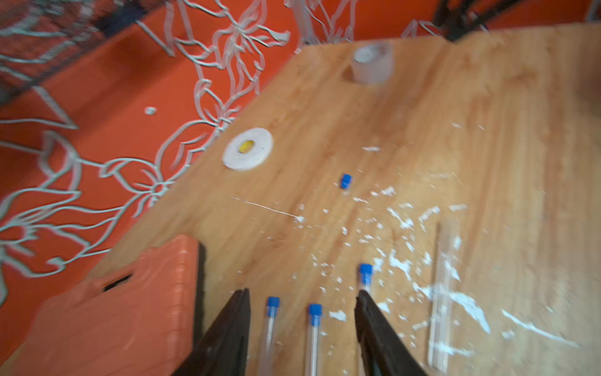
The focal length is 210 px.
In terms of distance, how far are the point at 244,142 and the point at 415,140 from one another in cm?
36.7

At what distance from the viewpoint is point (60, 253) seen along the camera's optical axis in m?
0.421

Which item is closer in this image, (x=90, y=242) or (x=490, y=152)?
(x=490, y=152)

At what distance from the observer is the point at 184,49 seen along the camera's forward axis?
0.506 m

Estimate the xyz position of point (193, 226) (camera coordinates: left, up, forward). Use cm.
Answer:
(21.9, -8.2, 41.5)

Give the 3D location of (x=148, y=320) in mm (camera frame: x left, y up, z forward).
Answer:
(196, -163, 264)

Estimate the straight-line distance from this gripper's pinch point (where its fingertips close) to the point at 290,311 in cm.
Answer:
20.3

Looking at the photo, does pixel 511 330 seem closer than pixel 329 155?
Yes

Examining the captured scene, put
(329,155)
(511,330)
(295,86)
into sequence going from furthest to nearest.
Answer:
(295,86) → (329,155) → (511,330)

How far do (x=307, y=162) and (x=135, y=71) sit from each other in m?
0.410

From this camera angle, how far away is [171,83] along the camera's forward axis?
1.651 feet

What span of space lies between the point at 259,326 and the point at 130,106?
490mm

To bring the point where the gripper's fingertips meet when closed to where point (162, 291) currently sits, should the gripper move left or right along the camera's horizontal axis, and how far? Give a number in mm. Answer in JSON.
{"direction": "left", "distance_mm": 190}

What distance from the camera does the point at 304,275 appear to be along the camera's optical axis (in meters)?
0.290

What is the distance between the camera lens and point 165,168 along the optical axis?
53.6 centimetres

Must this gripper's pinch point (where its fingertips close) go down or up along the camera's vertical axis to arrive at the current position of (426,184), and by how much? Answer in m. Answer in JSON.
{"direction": "up", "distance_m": 0.047}

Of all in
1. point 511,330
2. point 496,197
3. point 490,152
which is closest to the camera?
point 511,330

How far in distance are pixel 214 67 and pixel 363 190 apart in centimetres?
51.4

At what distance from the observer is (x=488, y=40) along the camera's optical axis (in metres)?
0.444

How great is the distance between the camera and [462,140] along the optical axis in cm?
32.9

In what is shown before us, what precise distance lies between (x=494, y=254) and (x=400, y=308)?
0.119 m

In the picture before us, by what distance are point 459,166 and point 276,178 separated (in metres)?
0.300

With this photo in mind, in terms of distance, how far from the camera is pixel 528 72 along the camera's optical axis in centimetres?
36.3

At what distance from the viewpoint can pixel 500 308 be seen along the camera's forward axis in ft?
0.684

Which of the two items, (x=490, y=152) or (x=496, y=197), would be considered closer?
(x=496, y=197)

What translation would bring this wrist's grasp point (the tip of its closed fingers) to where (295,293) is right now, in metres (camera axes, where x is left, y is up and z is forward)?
(0.011, -0.088, 0.184)

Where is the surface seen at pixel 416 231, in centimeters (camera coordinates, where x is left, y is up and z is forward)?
(-14.7, -6.1, 27.5)
